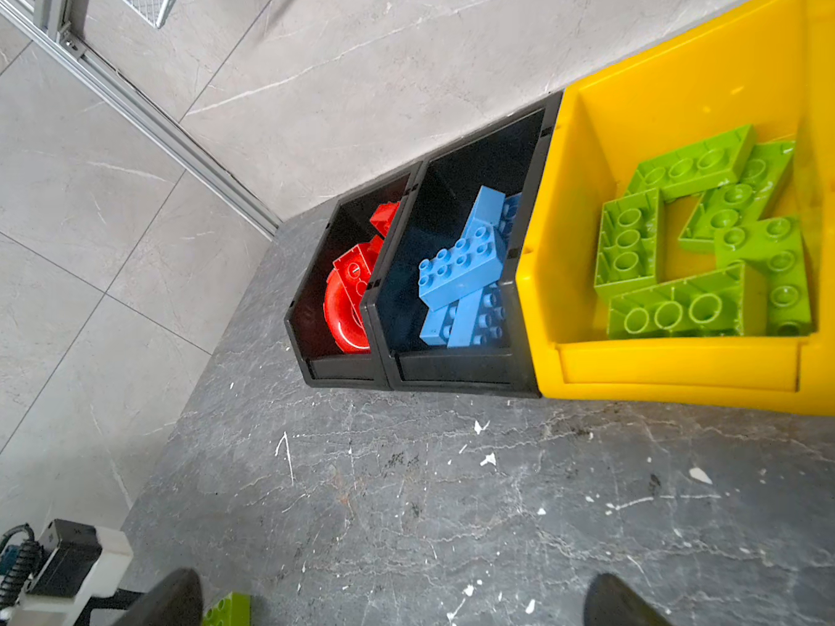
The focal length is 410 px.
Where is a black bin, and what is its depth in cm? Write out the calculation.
Location: (499, 159)
Endpoints: (448, 391), (466, 138)
Size in the image = √((466 − 448)² + (391 − 138)²) = 254 px
Physical size ≈ 18.3 cm
Depth = focal length × physical size / size in the image = 410 × 18.3 / 254 = 29.5 cm
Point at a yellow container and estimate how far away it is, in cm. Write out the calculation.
Location: (762, 67)
Endpoints: (688, 403), (713, 20)
Size in the image = √((713 − 688)² + (403 − 20)²) = 384 px
Physical size ≈ 18.3 cm
Depth = focal length × physical size / size in the image = 410 × 18.3 / 384 = 19.5 cm
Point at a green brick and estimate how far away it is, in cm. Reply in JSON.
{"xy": [713, 303], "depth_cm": 18.8}
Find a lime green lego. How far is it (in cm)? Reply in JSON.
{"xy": [705, 164], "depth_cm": 23.9}
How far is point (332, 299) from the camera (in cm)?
38.6
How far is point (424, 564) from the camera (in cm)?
26.5
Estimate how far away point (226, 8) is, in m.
0.519
